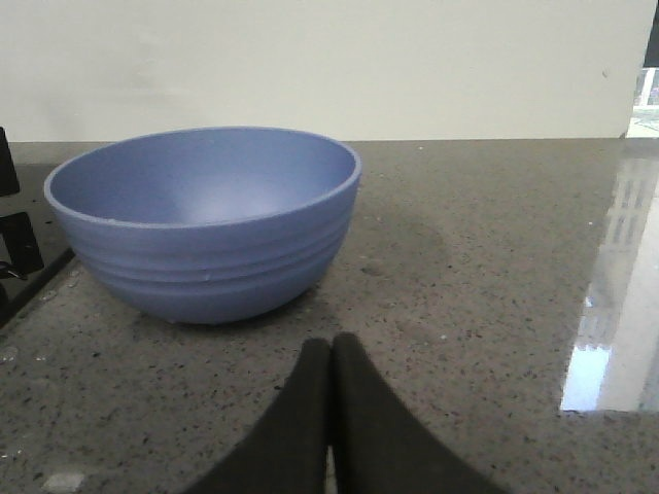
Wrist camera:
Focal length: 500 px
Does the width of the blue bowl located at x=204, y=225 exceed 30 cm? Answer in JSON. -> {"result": false}
